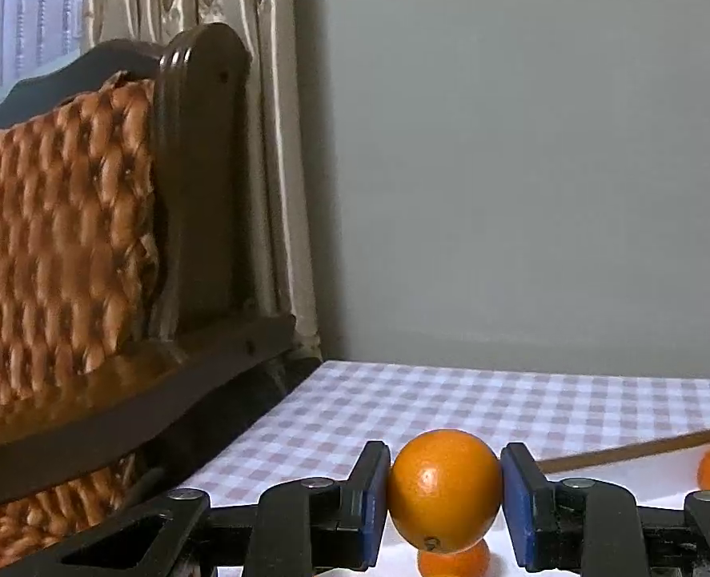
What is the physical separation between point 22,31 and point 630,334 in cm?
138.2

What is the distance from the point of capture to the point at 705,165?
1.699 feet

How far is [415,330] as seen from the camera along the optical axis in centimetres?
69.9

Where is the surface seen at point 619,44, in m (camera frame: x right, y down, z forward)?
(0.261, -0.254, 0.532)

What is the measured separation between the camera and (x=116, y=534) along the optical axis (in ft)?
0.277

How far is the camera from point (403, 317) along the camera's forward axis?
703 mm

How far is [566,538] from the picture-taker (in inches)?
3.67

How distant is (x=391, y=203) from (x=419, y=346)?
17.0 cm

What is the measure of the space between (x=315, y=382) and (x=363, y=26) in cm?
40.7

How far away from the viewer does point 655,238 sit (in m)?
0.556

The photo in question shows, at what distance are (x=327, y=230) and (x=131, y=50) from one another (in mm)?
339

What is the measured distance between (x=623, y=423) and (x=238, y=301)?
1.426 ft

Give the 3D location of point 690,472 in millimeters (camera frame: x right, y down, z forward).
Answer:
(219, 122, 337)

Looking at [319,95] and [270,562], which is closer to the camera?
[270,562]

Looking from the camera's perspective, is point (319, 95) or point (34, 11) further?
point (34, 11)

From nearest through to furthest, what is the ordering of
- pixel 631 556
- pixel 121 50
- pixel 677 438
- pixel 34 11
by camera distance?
pixel 631 556 < pixel 677 438 < pixel 121 50 < pixel 34 11

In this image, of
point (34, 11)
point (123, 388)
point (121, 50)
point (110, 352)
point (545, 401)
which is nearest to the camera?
point (123, 388)

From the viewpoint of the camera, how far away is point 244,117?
2.175ft

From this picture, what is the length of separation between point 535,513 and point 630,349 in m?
0.555

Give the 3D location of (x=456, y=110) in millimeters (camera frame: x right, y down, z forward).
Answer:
(106, -194, 624)

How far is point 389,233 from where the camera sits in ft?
2.262

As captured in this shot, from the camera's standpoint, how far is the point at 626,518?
0.083m

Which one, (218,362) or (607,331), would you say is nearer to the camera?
(218,362)
